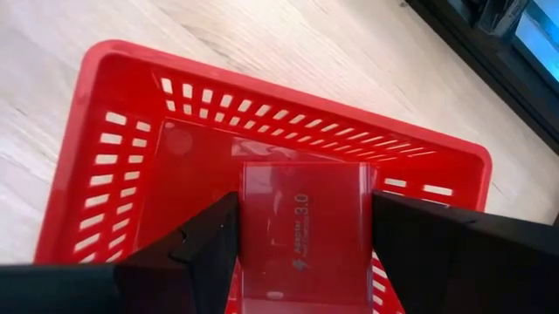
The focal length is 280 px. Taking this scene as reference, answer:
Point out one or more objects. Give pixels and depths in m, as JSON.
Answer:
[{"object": "red basket", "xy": [201, 166], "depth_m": 0.141}]

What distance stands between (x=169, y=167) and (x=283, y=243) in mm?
74

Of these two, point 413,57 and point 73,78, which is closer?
point 73,78

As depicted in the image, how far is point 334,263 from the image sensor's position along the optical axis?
89mm

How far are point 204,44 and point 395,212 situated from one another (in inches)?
4.60

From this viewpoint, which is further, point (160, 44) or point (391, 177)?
point (391, 177)

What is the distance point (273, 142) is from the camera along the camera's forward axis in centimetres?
14.8

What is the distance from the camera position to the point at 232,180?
5.72 inches

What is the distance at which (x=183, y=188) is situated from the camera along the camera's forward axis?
139 mm

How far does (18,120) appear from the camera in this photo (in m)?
0.121

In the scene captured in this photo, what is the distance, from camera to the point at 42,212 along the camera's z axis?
0.407ft

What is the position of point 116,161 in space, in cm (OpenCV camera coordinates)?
(-5.9, 0.2, 10.3)

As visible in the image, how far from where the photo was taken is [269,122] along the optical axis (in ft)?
0.399

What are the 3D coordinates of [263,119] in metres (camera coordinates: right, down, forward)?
(-0.006, -0.015, 0.118)

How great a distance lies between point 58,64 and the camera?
124 mm

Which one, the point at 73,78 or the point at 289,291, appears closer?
the point at 289,291

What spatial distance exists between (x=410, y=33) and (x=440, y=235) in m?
0.150

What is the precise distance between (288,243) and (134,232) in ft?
0.270
